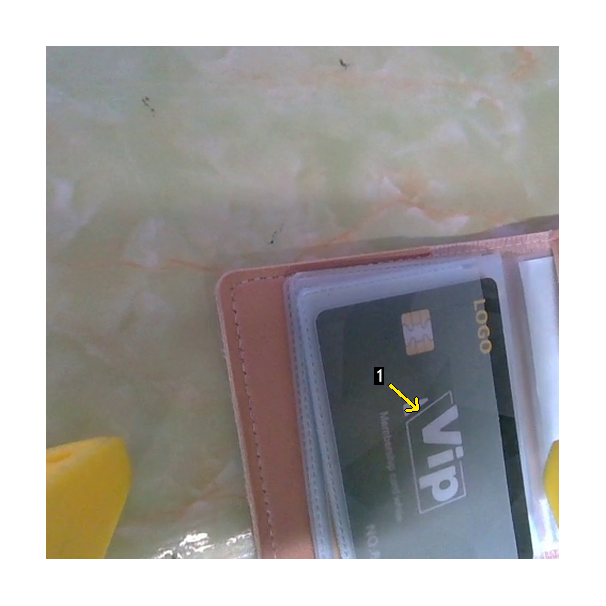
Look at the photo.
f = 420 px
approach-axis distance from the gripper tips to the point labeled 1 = 1.3 centimeters.
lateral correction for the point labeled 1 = 2.1 centimeters to the right.
